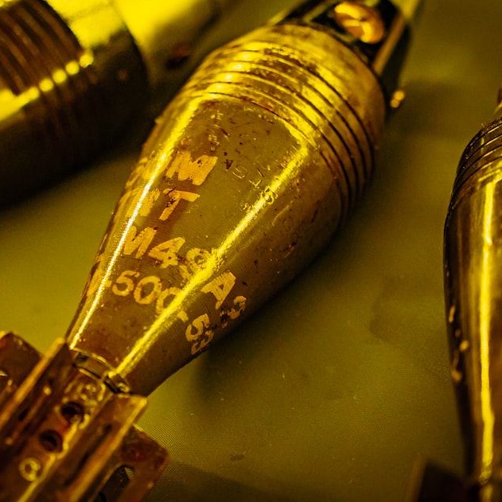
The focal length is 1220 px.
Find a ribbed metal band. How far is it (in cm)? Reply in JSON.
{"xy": [305, 95], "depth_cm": 40.1}
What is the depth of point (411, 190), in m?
0.464
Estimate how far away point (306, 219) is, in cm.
39.4
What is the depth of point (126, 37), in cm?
45.8
